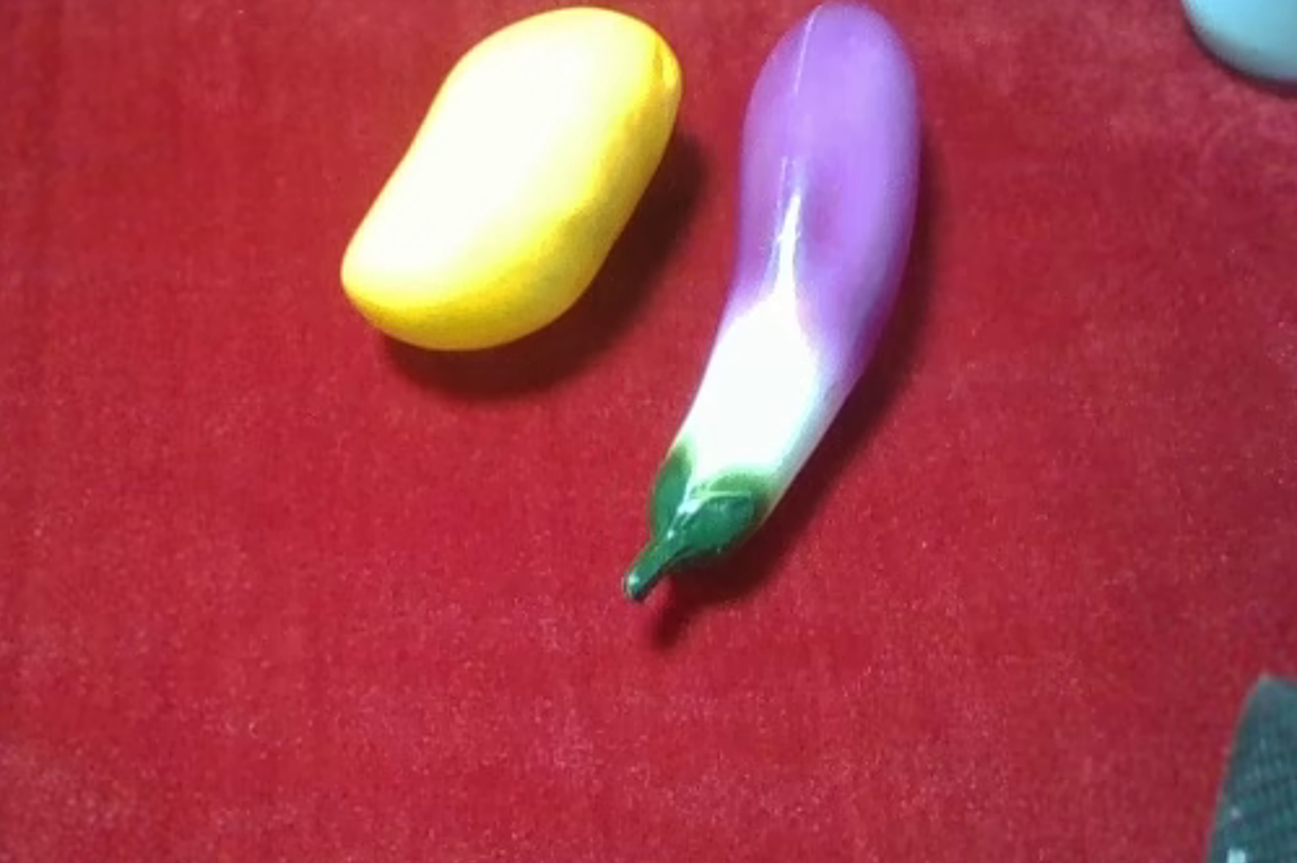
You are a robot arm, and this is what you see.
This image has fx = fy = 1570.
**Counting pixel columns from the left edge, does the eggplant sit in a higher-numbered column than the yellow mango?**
Yes.

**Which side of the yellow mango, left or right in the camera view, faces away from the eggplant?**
Left.

